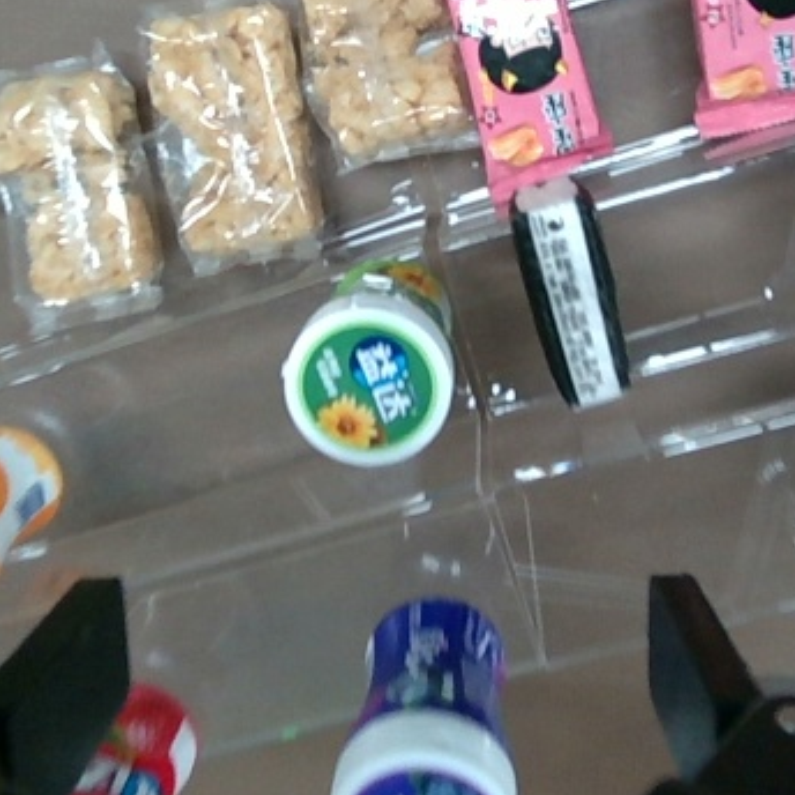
Edge to edge, the lid at pixel column 366, row 370 spans 55 millimeters.
